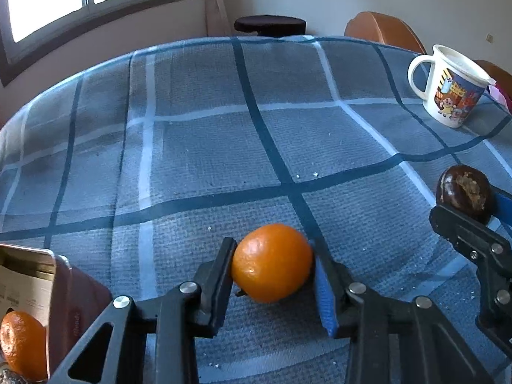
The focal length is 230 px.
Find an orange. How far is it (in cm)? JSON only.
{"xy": [271, 262], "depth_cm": 9.3}
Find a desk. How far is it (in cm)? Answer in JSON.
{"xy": [208, 159], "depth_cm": 17.4}
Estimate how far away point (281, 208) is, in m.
0.150
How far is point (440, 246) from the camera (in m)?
0.126
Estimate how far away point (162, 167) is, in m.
0.163
